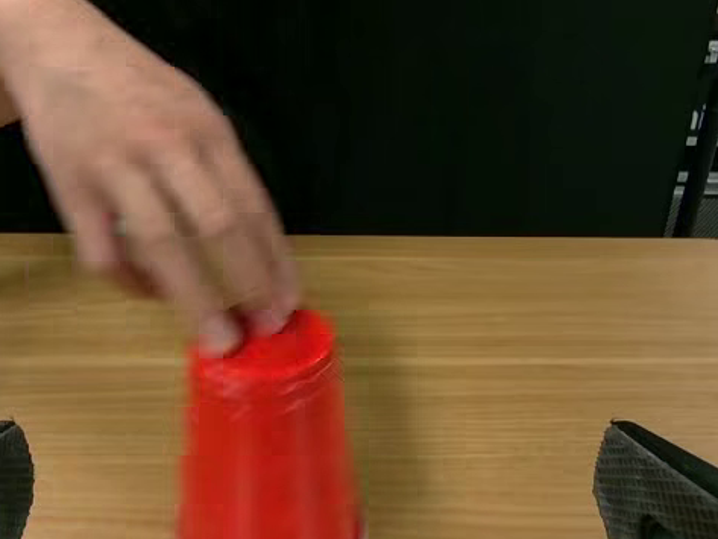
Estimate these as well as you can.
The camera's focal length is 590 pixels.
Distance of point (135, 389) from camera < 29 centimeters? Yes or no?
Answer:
No.
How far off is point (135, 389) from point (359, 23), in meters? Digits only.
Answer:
0.501
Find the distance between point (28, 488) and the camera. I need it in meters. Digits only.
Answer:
0.094
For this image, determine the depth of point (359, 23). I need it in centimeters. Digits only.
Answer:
69.0
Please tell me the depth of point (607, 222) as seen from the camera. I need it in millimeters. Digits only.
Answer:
838
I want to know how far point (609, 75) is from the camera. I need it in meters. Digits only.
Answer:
0.750
